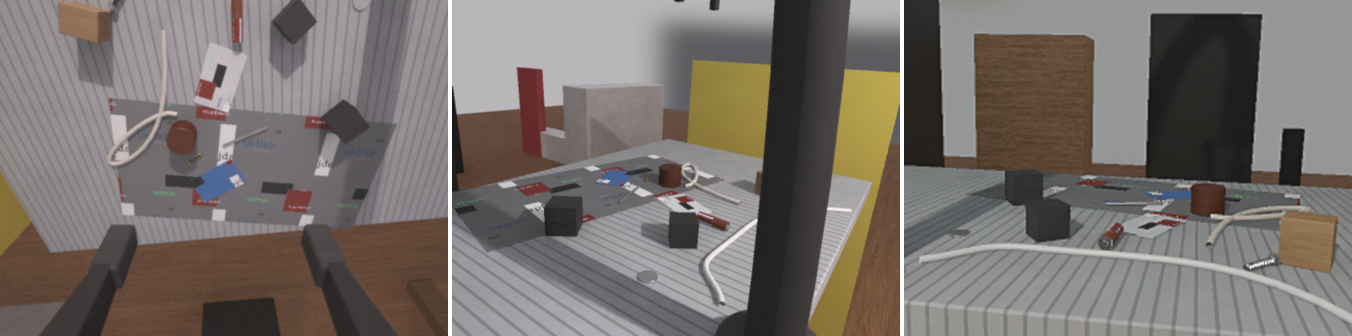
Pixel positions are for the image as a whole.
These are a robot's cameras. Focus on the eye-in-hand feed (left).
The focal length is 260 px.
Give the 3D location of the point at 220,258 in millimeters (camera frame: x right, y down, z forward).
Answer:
(-18, 493, 1451)

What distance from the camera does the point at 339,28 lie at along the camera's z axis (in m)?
0.334

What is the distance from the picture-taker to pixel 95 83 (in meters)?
0.369

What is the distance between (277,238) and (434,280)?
1.038m

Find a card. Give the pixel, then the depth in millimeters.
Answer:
(220, 77), 364 millimeters

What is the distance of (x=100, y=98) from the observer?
1.248ft

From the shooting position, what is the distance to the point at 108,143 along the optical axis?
0.418 metres

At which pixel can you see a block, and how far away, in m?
(84,22), 0.291 m

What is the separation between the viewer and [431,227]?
1352mm

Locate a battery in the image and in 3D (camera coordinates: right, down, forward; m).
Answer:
[237,19], at (0.016, -0.185, 0.316)

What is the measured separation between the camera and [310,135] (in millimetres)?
413

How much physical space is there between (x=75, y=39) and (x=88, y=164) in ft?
0.635

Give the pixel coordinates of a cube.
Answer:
(294, 21)

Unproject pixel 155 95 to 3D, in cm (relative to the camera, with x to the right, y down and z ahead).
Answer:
(-10.0, -10.7, 37.8)

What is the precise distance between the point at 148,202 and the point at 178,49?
271 millimetres

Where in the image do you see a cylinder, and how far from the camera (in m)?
[181,137], 0.375 m

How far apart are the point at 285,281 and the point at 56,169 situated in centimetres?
144.7

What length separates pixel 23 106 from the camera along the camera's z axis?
0.386 m

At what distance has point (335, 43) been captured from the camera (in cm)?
34.4
